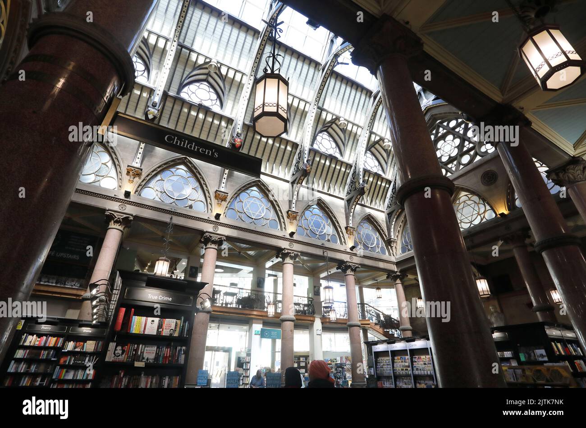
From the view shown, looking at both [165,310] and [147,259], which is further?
[147,259]

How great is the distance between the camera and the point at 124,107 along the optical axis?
11.2 m

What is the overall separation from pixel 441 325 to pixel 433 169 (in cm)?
166

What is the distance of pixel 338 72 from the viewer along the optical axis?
1459 centimetres

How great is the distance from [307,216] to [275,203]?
1.84 metres

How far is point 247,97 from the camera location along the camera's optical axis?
12.2 m

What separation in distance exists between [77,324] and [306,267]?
40.0ft

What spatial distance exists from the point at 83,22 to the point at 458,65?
5858 mm

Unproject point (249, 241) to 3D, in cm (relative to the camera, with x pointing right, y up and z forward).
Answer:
(-178, -113, 1180)

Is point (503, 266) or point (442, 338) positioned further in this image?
point (503, 266)

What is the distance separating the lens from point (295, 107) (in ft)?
46.6

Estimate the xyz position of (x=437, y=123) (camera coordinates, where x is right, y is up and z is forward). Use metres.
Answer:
(7.55, 4.71, 15.05)

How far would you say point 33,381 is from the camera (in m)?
6.70

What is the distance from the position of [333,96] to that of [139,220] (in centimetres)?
1104

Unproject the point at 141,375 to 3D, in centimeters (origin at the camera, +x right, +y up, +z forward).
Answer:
(-306, -327, 584)

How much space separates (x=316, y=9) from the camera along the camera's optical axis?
4.25m

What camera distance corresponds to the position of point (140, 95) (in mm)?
11375

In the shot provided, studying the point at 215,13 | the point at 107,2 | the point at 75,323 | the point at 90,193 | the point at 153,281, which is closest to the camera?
the point at 107,2

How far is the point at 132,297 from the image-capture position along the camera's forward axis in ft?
20.0

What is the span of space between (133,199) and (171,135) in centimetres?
760

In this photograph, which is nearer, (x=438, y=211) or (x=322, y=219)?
(x=438, y=211)

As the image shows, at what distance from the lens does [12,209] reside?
1.41m

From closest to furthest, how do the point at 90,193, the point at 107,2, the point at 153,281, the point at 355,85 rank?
the point at 107,2 → the point at 153,281 → the point at 90,193 → the point at 355,85
